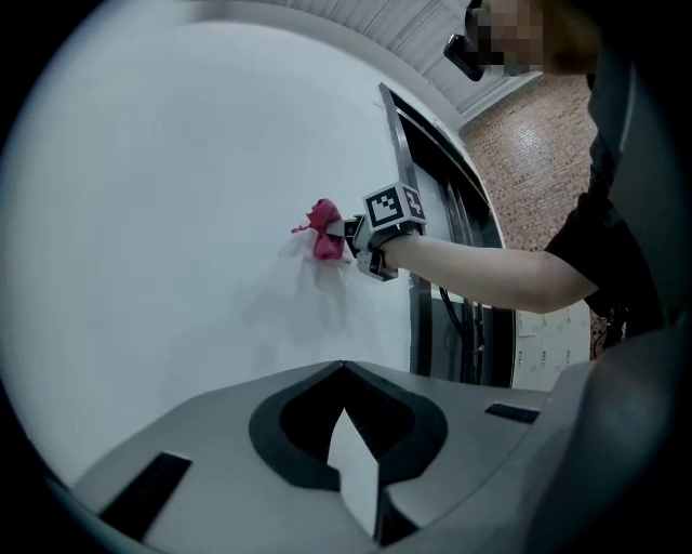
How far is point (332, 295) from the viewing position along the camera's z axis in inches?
14.46

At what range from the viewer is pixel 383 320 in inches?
16.54

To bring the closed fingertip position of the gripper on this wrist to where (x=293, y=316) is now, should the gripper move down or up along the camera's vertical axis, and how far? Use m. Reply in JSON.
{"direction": "down", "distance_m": 0.039}

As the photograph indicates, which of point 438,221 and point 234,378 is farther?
point 438,221

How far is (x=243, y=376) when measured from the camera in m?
0.24

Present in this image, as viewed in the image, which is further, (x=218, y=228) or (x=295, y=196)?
(x=295, y=196)

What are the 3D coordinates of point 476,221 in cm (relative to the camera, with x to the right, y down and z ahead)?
(158.2, -60.1, 163.3)

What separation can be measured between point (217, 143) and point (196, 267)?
0.32 metres

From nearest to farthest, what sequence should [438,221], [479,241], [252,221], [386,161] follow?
[252,221]
[386,161]
[438,221]
[479,241]

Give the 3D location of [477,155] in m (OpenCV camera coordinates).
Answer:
(2.404, -2.113, 2.128)

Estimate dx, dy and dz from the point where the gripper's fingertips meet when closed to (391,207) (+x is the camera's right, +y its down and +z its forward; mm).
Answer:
(58, -145, 112)

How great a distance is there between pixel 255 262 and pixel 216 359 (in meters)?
0.20

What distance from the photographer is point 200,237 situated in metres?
0.25

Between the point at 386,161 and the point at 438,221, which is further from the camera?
the point at 438,221

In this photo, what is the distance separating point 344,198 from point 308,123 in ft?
1.07

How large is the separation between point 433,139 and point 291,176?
1.42 m

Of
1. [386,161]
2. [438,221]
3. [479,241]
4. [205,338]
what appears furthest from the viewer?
[479,241]

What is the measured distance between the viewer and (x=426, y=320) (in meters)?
0.46

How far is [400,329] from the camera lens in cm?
44.1

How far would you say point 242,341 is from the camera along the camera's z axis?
0.838 ft

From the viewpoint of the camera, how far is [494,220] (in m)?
1.56

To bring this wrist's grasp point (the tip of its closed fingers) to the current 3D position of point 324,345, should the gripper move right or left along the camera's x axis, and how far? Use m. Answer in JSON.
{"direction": "left", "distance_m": 0.052}

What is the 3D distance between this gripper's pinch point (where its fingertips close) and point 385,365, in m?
0.35

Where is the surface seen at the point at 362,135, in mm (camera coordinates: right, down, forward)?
(74, -582, 586)

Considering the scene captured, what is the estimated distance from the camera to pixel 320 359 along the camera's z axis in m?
0.32

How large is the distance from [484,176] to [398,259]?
10.657ft

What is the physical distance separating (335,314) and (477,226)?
209.9 centimetres
